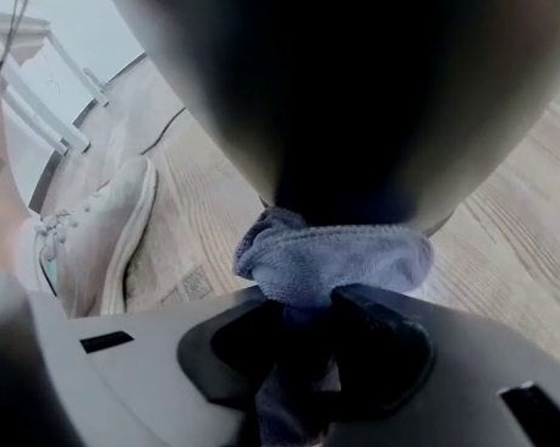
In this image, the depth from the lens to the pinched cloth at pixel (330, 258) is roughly 9.0 centimeters.
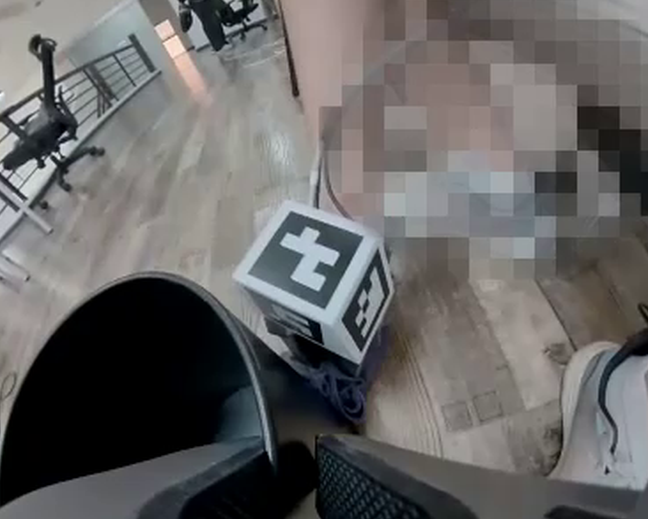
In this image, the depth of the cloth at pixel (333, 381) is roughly 25.8 centimeters.
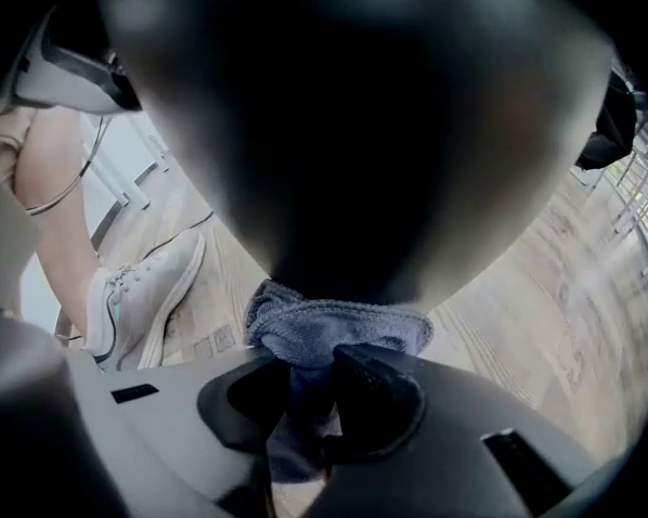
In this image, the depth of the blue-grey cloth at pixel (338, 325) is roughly 8.8 centimeters.
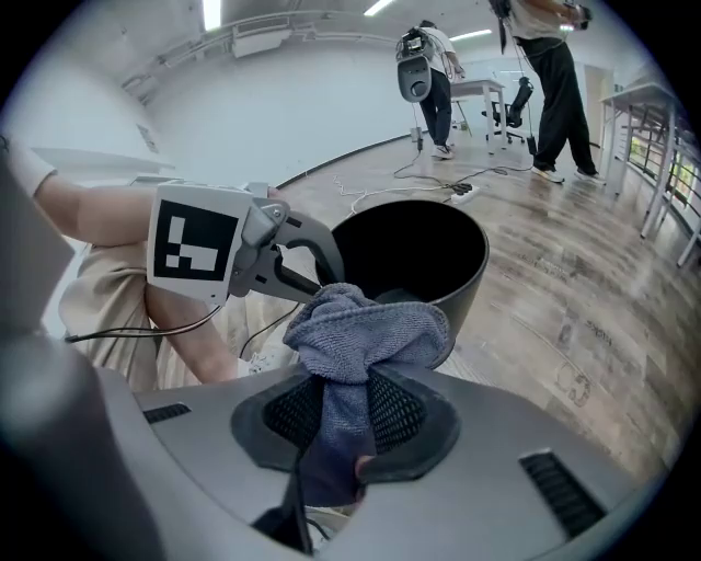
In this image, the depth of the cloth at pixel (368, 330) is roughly 9.3 centimeters.
